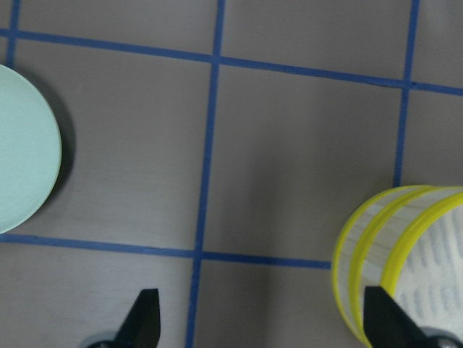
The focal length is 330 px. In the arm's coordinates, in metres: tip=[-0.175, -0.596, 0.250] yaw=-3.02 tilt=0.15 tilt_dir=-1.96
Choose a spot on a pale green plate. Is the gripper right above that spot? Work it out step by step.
Pale green plate: pixel (30, 130)
Spot straight below the gripper: (229, 226)
Gap right in the picture ≈ -0.234 m
Gap up in the picture ≈ 0.116 m
Picture right, in the arm's axes = (cos(yaw), sin(yaw)) = (cos(-3.02), sin(-3.02)) = (-0.993, -0.121)
Picture up, in the arm's axes = (-sin(yaw), cos(yaw)) = (0.121, -0.993)
Move = gap right × picture right + gap up × picture up = -0.234 × (-0.993, -0.121) + 0.116 × (0.121, -0.993) = (0.246, -0.087) m
New position = tip + move = (-0.175, -0.596) + (0.246, -0.087) = (0.071, -0.683) m
Length of the move = √(0.246² + (-0.087)²) = 0.261 m
Lined up (within 0.02 m)? 0.261 ≥ 0.02, so no
